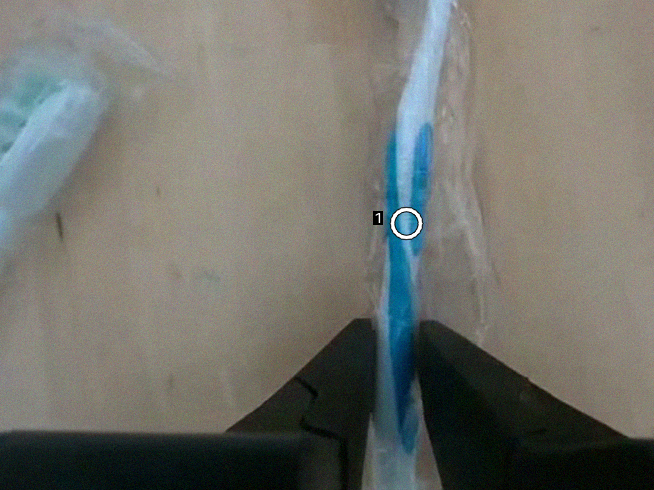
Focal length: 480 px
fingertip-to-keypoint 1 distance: 32 millimeters
